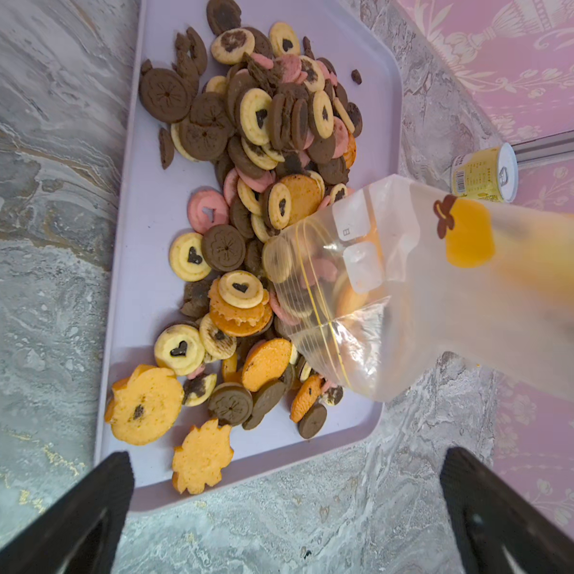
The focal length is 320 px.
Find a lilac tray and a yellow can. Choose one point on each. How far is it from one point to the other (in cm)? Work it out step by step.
Lilac tray: at (271, 447), depth ~ 26.4 cm
Yellow can: at (485, 172), depth ~ 43.0 cm
Difference across the image ~ 38.3 cm
Depth difference = 43.0 - 26.4 = 16.6 cm
Distance = sqrt(difference across the image**2 + depth difference**2) = sqrt(38.3**2 + 16.6**2) = 41.7 cm
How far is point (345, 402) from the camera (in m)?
0.32
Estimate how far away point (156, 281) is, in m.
0.20
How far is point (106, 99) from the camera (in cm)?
18.6
